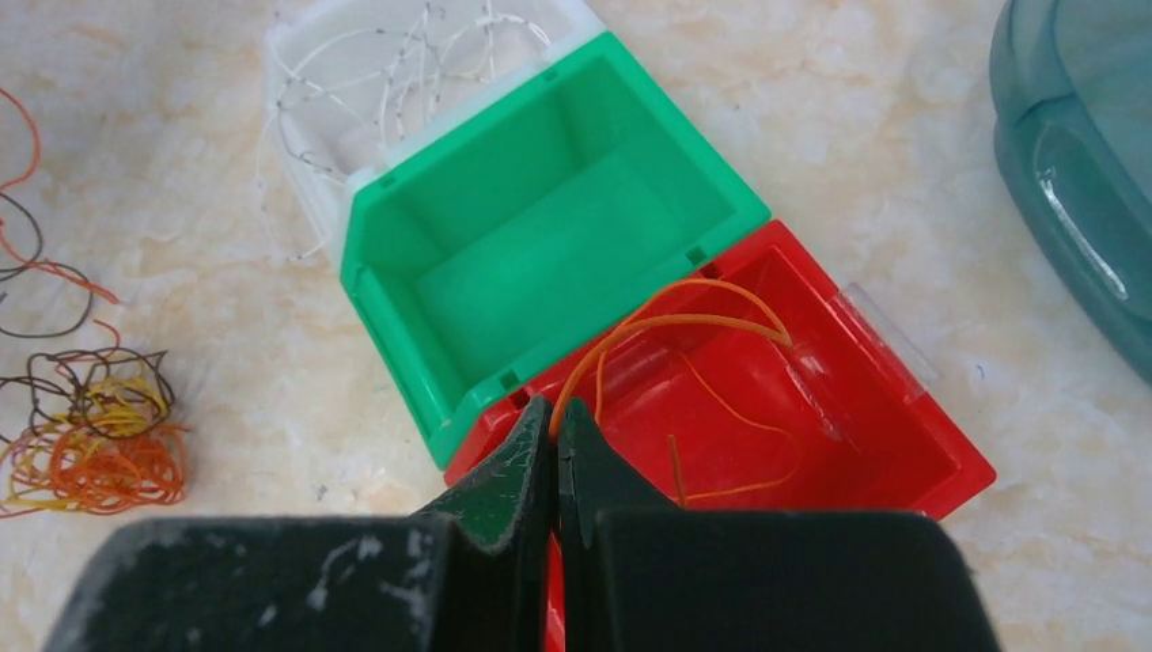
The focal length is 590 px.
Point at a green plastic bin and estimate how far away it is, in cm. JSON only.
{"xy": [573, 197], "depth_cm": 33.2}
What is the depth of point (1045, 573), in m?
0.248
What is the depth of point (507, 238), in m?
0.332
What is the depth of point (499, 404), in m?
0.228
